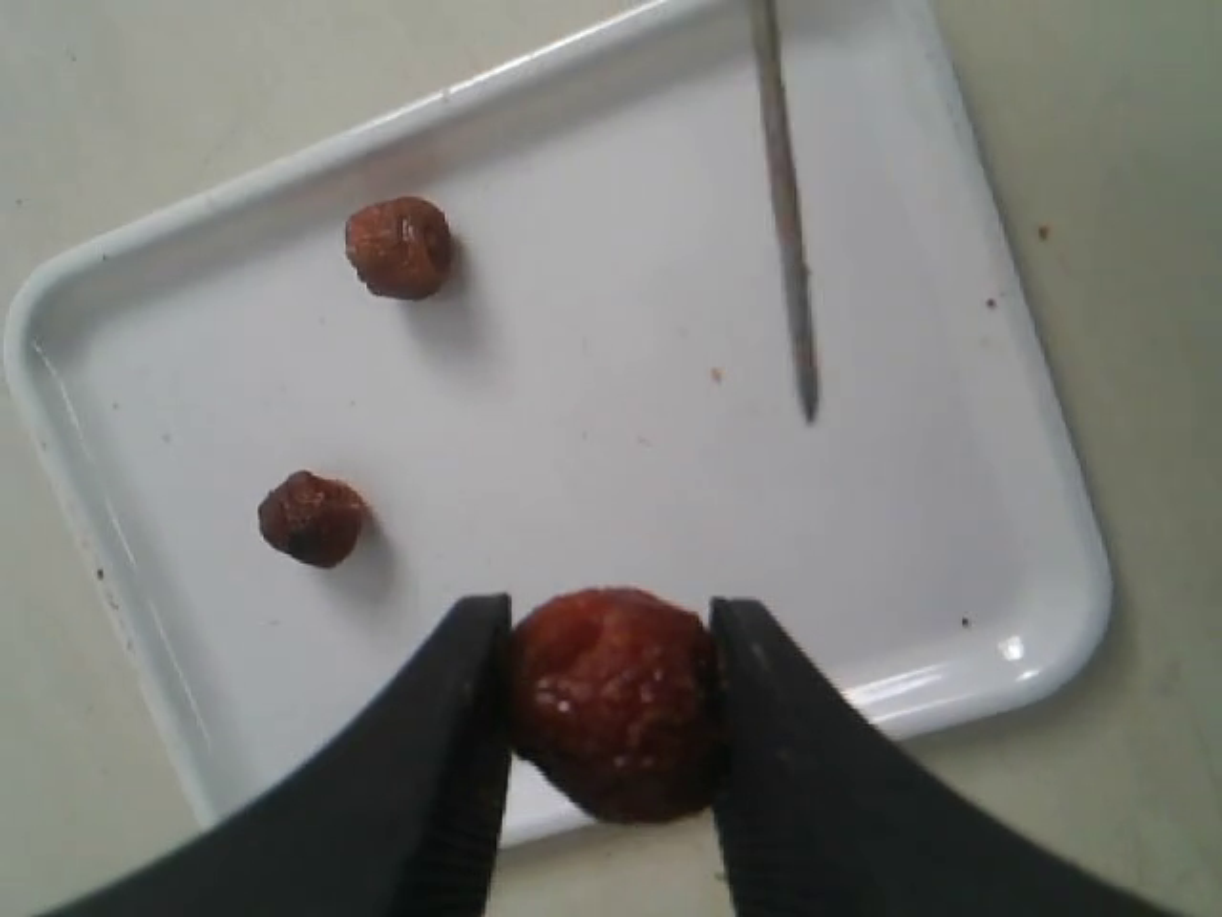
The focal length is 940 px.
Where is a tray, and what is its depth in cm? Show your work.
Position in the image: (953, 476)
Endpoints: (100, 590), (1024, 294)
Size in pixels = √((1024 − 100)² + (590 − 294)²) = 970 px
Real size ≈ 26.2 cm
Distance = focal length × real size / size in pixels = 940 × 26.2 / 970 = 25.4 cm
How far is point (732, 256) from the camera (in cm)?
23.9
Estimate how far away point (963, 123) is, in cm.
22.6
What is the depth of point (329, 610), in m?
0.27
